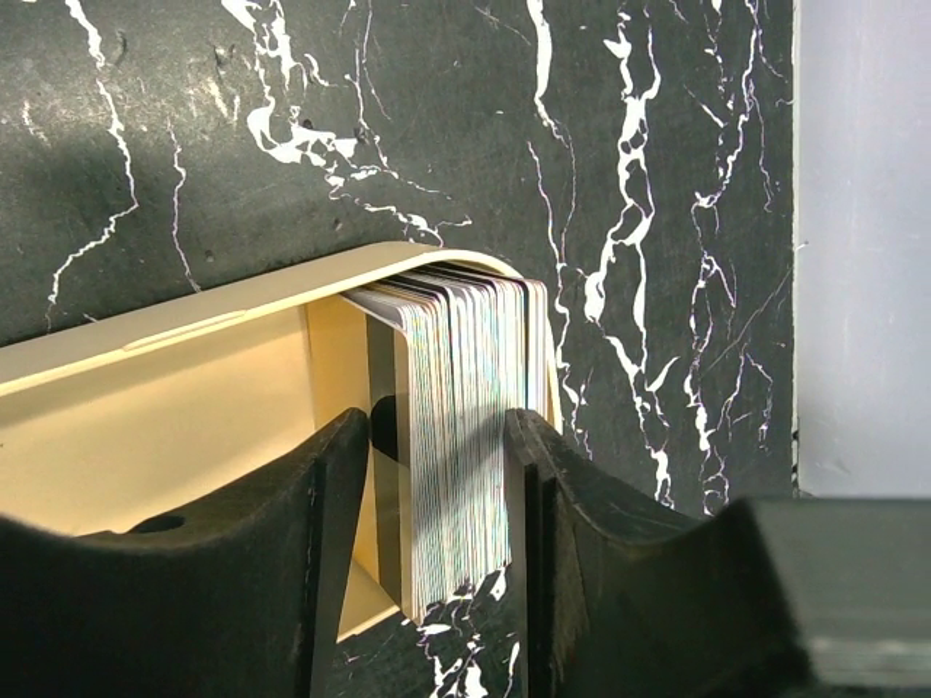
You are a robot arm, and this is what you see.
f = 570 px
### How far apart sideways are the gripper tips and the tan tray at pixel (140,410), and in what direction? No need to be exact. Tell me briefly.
For the tan tray: 3 inches left.

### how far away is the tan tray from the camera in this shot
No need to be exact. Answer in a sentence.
The camera is 6 inches from the tan tray.

